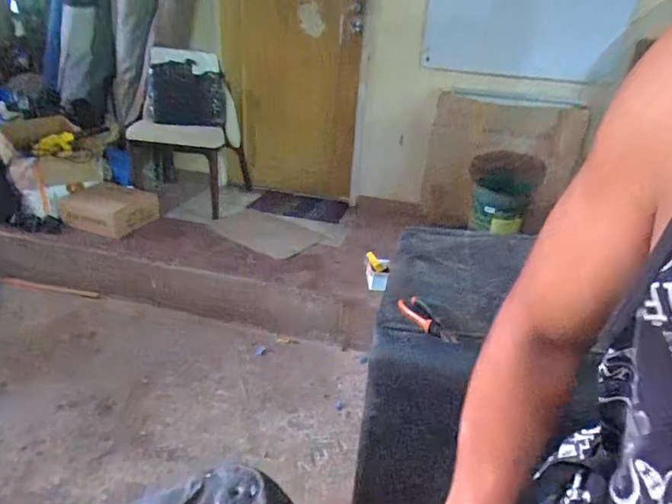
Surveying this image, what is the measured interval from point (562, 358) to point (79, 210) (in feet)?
8.560

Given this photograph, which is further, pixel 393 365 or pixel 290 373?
pixel 290 373

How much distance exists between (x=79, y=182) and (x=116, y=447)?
64.75 inches

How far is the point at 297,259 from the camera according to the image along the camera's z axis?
2.153 metres

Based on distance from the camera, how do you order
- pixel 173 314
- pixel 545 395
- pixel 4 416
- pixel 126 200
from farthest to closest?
pixel 126 200 → pixel 173 314 → pixel 4 416 → pixel 545 395

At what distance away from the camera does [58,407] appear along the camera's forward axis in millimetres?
1564

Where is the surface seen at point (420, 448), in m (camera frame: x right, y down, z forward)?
(0.186, 0.430, 0.993)

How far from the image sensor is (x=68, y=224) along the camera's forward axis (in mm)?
2424

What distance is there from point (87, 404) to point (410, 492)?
3.916ft

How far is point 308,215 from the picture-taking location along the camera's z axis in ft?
8.807

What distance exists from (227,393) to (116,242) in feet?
3.287

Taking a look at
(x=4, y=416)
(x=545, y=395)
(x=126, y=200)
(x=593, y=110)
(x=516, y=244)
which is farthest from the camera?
(x=126, y=200)

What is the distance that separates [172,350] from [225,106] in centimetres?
149.1

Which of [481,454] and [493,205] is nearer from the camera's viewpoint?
[481,454]

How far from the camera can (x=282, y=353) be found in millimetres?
1917

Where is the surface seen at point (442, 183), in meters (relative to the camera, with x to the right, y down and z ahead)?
(0.635, -0.412, 2.706)

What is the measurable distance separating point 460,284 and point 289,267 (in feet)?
3.786

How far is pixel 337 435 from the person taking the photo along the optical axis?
1550mm

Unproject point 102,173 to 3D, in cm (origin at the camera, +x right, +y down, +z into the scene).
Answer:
(-135.3, -45.7, 262.5)

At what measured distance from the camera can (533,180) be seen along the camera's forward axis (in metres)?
2.309

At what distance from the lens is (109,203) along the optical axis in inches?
97.96

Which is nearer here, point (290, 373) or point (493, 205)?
point (290, 373)

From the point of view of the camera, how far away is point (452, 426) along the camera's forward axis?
37.94 inches
